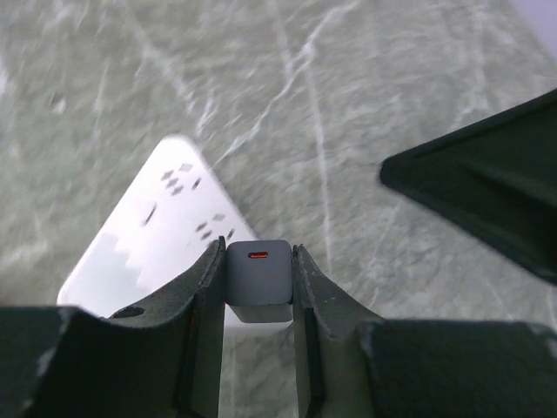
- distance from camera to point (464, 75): 401 millimetres
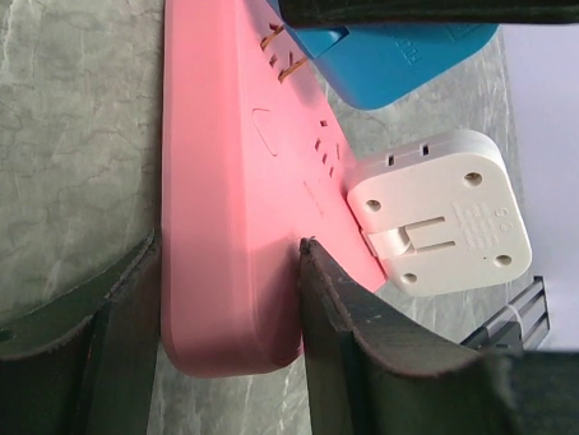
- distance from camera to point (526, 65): 653 millimetres
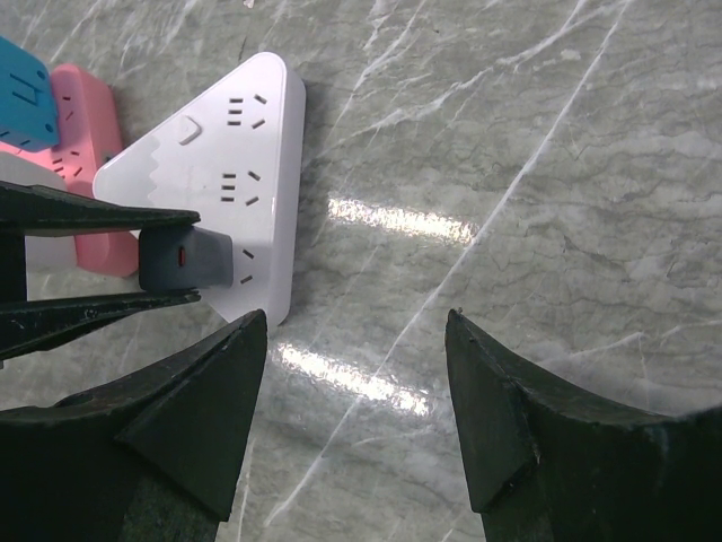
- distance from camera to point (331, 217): 253 millimetres
